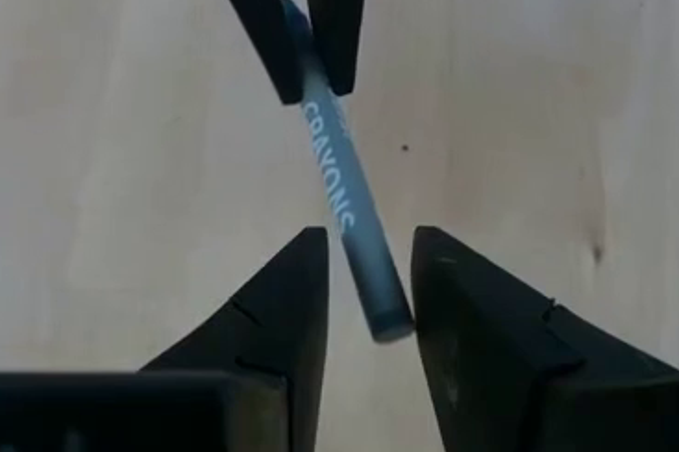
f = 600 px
Question: How close are the fingertips to the grey-blue crayon at (348, 191), distance-wise? Tell me briefly.
Answer: Around 1.5 centimetres to the grey-blue crayon at (348, 191).

